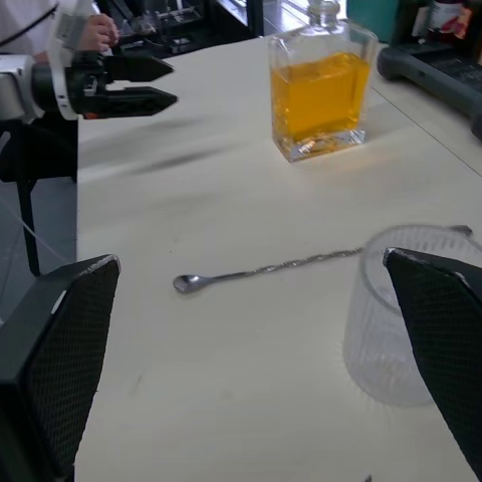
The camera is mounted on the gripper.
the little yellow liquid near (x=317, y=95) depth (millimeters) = 378
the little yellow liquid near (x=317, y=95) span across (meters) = 0.091
